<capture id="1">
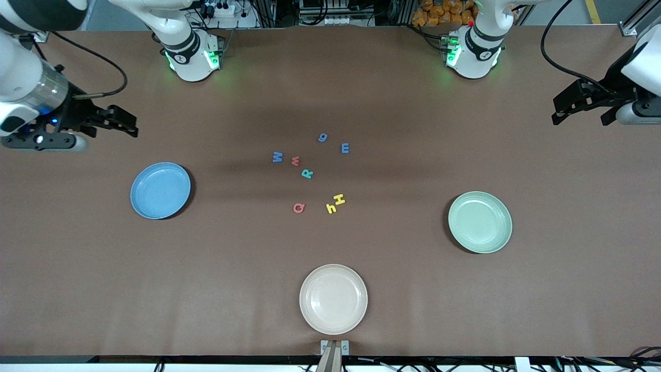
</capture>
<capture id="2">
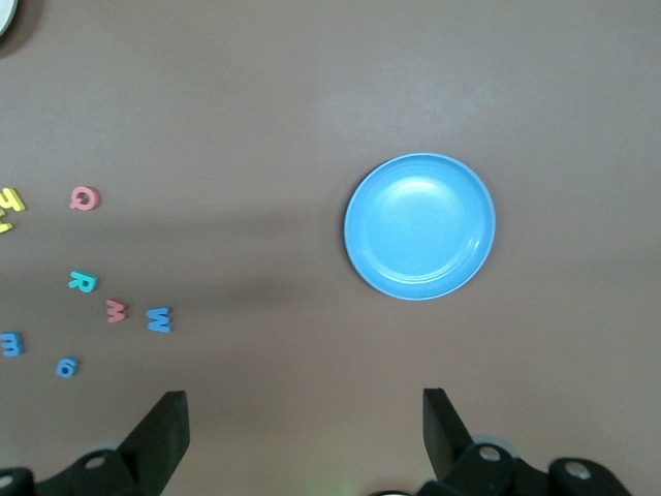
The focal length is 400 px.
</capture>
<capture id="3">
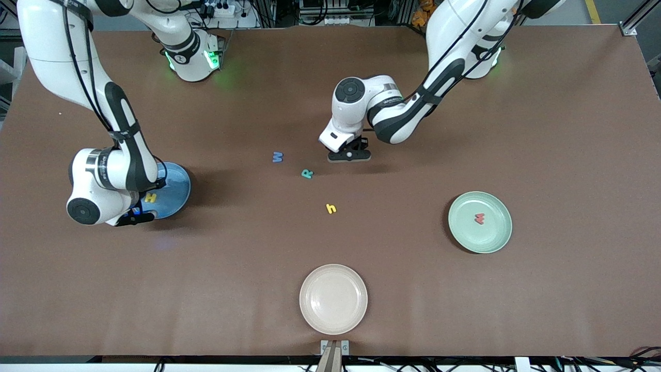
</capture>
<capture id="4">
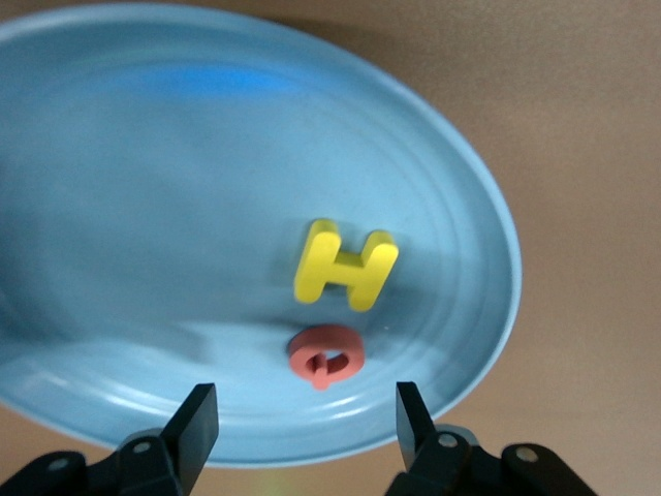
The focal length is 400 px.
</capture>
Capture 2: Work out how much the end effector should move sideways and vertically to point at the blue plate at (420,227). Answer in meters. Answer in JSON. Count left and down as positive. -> {"left_m": -0.133, "down_m": -0.046}
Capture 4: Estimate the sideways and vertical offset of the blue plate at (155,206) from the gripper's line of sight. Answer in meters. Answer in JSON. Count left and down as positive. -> {"left_m": 0.045, "down_m": -0.077}
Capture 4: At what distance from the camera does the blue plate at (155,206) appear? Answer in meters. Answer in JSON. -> {"estimate_m": 0.126}
